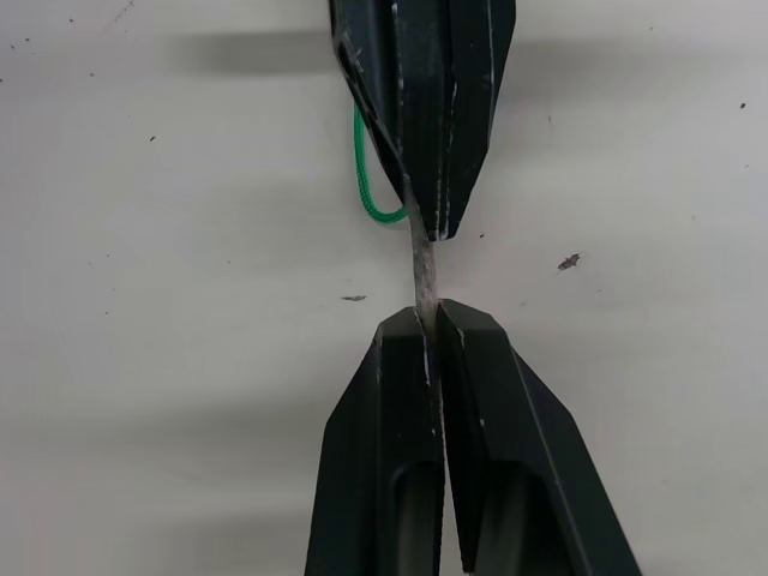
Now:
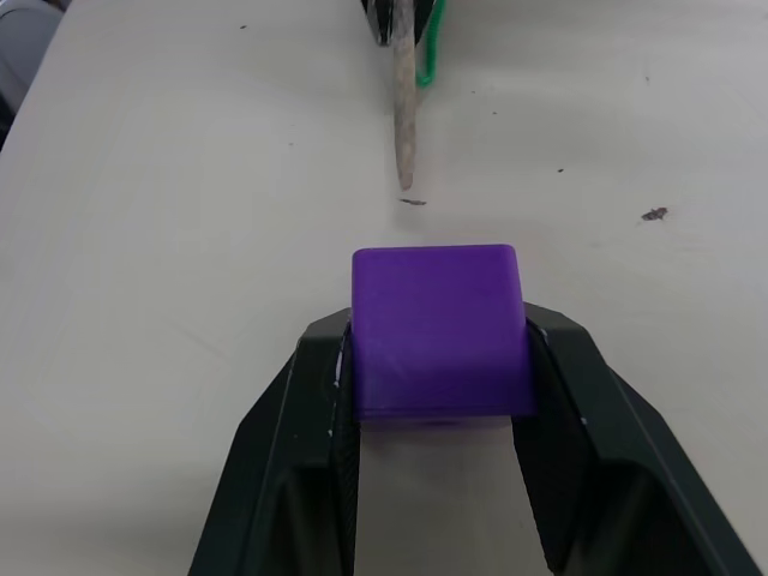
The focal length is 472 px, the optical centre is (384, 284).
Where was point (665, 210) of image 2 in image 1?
[577, 256]
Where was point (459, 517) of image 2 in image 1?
out of view
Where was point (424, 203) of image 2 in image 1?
[364, 297]
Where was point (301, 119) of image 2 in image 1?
[234, 233]
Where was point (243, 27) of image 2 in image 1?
[151, 137]
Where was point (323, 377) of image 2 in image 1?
on the gripper
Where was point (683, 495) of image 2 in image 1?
on the gripper
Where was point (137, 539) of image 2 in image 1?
out of view
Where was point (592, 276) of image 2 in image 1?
[521, 335]
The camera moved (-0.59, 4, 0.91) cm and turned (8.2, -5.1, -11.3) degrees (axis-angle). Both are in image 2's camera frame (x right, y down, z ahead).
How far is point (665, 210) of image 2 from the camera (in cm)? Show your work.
Same point in image 1: (577, 256)
Lens distortion: small
Without the rotation = (577, 256) rotated by (-8.2, 5.1, 11.3) degrees = (625, 368)
Parallax in y = 368 − 210 = 158 px
Pixels from centre = 368 − 284 = 84 px
Depth = (focal length × move down − pixels from centre × move ahead) / parallax = (472 × 4 − 84 × 0.91) / 158 = (1888 − 76.44) / 158 = 1811.56 / 158 = 11.5 cm
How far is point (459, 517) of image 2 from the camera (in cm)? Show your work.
Same point in image 1: out of view, so can't triangulate
Depth ≈ 8.0 cm
